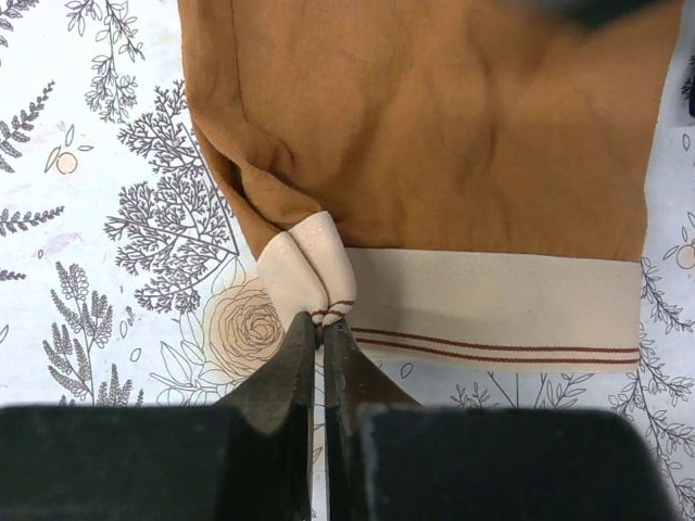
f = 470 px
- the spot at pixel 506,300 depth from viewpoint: 17 cm
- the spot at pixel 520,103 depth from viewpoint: 16 cm
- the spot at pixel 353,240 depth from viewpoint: 16 cm
